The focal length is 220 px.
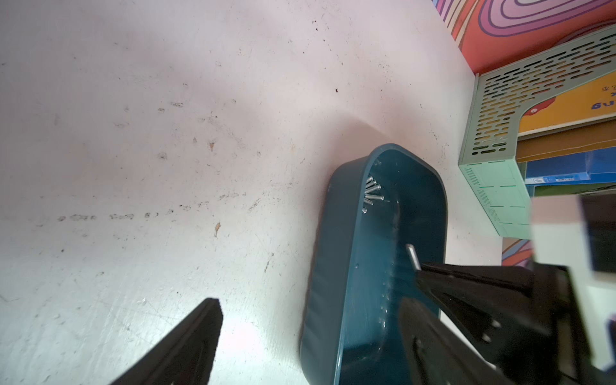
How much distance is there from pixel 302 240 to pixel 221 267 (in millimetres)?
80

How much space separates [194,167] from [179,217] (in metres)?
0.036

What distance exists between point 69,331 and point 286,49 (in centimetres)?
26.0

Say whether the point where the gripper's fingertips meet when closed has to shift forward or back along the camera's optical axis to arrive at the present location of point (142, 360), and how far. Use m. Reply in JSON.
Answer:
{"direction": "back", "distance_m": 0.033}

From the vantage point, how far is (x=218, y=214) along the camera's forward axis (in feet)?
0.576

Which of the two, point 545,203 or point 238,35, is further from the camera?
point 238,35

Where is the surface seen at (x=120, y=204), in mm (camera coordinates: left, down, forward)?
(123, 9, 141)

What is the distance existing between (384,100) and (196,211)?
0.920 feet

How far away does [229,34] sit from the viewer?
0.185 m

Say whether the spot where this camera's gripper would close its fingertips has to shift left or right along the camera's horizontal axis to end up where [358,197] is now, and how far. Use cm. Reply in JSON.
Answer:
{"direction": "right", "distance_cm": 4.6}

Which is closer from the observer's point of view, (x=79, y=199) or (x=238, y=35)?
(x=79, y=199)

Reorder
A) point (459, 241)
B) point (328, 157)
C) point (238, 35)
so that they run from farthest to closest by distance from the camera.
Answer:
point (459, 241) → point (328, 157) → point (238, 35)

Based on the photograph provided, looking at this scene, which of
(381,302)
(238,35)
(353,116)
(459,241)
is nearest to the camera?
(238,35)

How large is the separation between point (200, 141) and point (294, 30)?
15.1cm

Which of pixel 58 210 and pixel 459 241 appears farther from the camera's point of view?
pixel 459 241

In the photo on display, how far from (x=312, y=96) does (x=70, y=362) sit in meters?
0.263

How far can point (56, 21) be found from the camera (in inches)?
4.99

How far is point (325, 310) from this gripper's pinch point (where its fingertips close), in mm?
118

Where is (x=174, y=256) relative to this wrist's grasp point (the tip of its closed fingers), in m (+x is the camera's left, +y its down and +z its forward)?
(0.098, -0.004, 0.062)

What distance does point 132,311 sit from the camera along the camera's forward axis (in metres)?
0.143

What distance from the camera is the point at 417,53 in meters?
0.372

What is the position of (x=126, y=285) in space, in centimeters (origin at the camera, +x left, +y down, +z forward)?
(12.0, 5.9, 14.1)

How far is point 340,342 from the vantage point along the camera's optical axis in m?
0.172

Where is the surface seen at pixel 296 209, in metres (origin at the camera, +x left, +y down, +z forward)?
(0.012, 0.019, 0.219)

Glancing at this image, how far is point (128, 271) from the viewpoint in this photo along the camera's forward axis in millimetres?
142

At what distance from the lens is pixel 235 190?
185mm

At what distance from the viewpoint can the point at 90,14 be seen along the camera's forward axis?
13.5 centimetres
